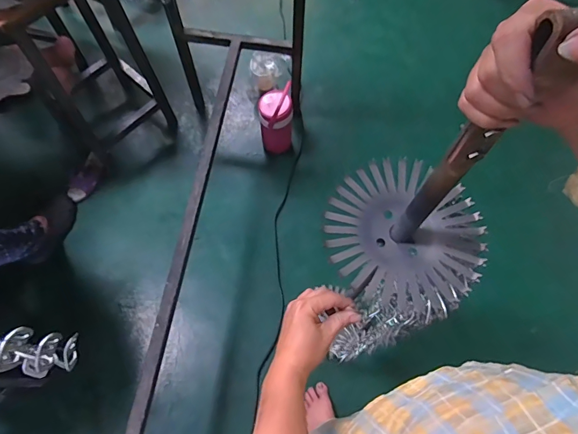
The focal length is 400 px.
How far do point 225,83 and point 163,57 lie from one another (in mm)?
675

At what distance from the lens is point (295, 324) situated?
1.525 feet

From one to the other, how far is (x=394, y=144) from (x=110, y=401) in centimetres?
129.2

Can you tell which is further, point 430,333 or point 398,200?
point 430,333

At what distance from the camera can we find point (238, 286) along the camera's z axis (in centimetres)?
125.9

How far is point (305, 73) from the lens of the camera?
1490 mm

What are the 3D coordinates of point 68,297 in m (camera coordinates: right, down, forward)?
(-0.691, 0.253, 1.256)

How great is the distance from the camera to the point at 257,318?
4.042 ft

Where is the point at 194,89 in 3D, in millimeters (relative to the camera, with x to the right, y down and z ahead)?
(-347, -468, 1477)

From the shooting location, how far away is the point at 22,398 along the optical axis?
1.13 meters

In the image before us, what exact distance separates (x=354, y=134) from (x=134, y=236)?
2.828 ft

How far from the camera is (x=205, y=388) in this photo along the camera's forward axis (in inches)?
45.11

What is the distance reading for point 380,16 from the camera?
1.63 metres

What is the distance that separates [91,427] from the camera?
112.4 centimetres

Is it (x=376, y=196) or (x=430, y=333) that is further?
(x=430, y=333)

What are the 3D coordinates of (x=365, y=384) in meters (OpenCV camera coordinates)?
(0.220, 0.482, 1.151)

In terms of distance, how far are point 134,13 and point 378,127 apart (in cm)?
108.3

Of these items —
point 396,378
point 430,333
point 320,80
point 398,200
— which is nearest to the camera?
point 398,200

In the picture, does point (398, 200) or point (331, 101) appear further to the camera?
point (331, 101)

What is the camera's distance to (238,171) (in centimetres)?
141.8

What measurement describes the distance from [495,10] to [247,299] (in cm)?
145.5

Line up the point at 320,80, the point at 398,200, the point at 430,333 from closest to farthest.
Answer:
the point at 398,200 < the point at 430,333 < the point at 320,80

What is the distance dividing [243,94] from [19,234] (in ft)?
2.88
